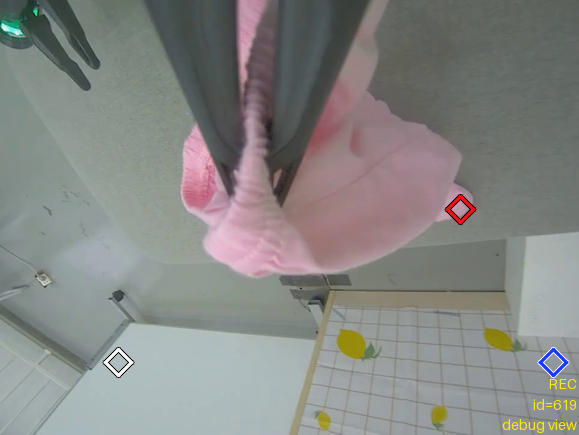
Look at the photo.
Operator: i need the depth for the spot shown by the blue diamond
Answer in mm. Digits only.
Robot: 572
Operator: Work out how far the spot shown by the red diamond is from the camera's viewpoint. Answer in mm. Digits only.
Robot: 308
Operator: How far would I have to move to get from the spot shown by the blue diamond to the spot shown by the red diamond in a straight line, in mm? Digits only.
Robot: 516
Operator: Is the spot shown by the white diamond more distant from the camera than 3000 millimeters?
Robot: No.
